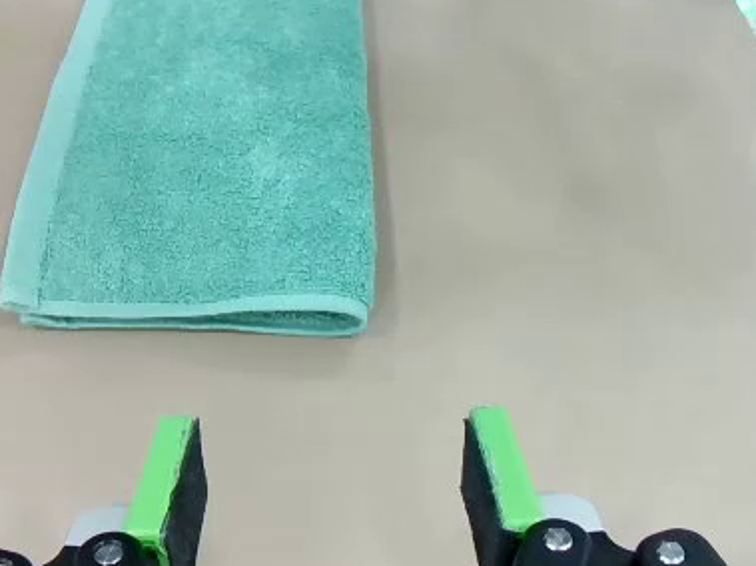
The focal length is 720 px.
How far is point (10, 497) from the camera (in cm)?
26.9
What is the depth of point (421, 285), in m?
0.345
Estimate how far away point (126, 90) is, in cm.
39.0
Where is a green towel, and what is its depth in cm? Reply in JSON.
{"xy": [200, 196], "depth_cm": 35.8}
